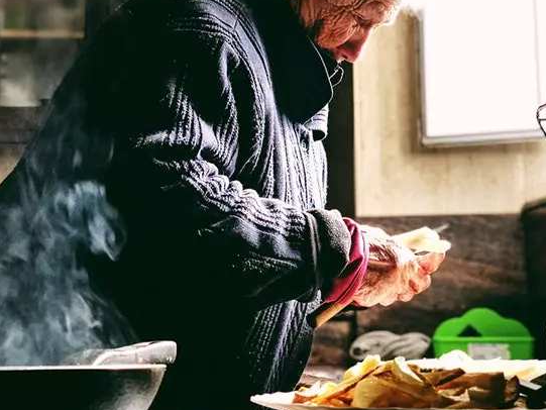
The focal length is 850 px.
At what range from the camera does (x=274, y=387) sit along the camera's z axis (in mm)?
1548

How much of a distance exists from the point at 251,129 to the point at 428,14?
184 cm

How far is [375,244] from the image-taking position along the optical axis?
140cm

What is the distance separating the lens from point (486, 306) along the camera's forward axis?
299 centimetres

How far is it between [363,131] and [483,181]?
466mm

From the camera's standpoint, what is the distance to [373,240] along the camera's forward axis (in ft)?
4.58

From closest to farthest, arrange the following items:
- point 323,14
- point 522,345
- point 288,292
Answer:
point 288,292, point 323,14, point 522,345

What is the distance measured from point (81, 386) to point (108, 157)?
0.76 m

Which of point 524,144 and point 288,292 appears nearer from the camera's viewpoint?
point 288,292

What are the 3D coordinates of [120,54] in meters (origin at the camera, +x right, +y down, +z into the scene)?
(-0.25, -0.25, 1.40)

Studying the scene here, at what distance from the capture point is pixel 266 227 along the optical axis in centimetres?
128

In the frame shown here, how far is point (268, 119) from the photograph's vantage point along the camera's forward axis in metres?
1.48

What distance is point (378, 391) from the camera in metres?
0.83

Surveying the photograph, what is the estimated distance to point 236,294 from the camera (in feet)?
4.24

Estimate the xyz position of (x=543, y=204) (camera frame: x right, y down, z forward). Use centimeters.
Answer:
(90, 0, 288)

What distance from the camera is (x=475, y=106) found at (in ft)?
9.83

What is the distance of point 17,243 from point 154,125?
373 mm

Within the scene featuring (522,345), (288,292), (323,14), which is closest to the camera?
(288,292)

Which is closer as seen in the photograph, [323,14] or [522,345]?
[323,14]

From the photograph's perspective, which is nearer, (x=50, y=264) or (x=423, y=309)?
(x=50, y=264)

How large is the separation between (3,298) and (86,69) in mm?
445

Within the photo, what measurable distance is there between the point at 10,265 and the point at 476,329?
183 centimetres

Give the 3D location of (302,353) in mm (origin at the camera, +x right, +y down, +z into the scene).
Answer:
(55, 281, 1610)
